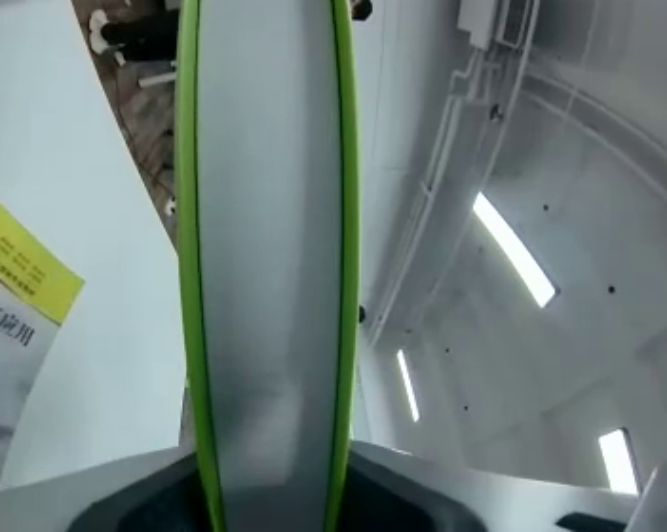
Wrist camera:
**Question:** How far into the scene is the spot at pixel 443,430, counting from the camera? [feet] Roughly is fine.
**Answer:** roughly 15 feet

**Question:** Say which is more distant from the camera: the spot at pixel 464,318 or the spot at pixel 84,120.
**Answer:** the spot at pixel 464,318

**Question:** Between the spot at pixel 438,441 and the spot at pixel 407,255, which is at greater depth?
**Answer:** the spot at pixel 438,441

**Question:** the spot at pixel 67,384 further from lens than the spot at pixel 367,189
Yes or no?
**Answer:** no

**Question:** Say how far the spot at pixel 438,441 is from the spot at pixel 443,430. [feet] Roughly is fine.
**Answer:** roughly 1 foot

